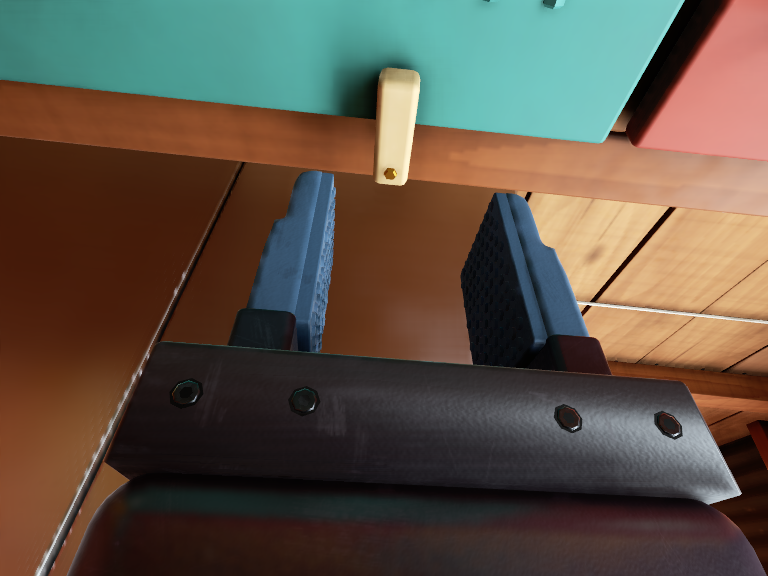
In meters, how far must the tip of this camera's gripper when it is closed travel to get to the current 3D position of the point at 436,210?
0.38

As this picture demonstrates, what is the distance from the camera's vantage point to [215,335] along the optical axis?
0.38m

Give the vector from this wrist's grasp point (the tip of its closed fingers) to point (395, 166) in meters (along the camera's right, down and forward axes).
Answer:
(-0.002, -0.035, 0.047)

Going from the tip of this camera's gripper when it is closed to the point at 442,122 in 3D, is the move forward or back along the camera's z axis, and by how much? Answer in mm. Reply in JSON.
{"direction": "forward", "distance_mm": 46}

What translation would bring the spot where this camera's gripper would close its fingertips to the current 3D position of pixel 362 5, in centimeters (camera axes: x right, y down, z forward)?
(-1.5, -8.2, 1.3)

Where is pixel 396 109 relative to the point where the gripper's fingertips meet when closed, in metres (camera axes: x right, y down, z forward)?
(-0.002, -0.051, 0.026)

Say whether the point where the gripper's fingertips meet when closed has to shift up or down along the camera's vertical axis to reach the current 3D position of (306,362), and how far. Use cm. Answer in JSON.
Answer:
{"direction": "down", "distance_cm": 3.1}

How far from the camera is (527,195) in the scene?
724 mm

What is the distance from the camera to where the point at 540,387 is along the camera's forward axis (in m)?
0.07

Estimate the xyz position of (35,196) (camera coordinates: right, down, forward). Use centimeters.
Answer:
(-40.9, -10.7, 46.8)

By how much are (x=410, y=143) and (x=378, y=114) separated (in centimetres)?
1.8

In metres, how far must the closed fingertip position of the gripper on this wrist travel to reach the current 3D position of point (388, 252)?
0.32

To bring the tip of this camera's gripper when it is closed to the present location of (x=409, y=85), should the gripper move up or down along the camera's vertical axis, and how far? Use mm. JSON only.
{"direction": "up", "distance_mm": 57}

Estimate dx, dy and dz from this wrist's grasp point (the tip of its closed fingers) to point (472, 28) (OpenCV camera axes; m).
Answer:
(0.025, -0.076, 0.016)

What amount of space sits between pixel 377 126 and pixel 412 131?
0.57 inches

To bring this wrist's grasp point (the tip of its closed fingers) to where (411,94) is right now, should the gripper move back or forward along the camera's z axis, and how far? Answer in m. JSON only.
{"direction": "forward", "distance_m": 0.021}

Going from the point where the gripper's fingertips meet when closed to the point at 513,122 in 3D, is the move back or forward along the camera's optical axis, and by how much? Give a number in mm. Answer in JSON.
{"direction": "forward", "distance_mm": 43}

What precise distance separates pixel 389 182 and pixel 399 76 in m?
0.05

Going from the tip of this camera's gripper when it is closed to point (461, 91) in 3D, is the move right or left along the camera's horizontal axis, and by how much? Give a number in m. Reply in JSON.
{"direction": "right", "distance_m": 0.025}

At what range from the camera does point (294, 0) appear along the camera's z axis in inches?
5.63
